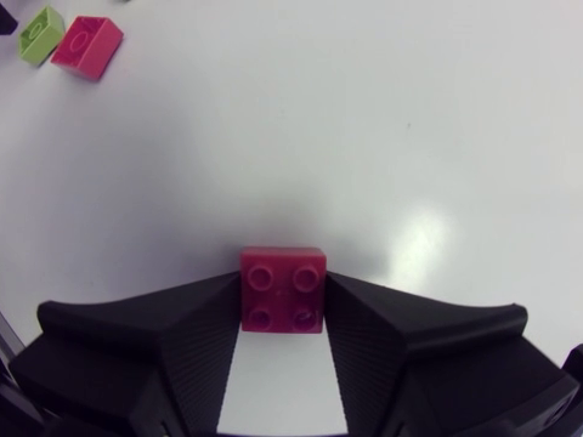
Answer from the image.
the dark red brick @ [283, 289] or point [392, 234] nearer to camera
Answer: dark red brick @ [283, 289]
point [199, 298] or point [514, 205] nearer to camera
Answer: point [199, 298]
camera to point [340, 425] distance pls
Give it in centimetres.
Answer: 12.3
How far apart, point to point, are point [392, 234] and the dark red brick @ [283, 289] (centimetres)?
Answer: 5.6
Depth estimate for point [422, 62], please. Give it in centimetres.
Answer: 11.5
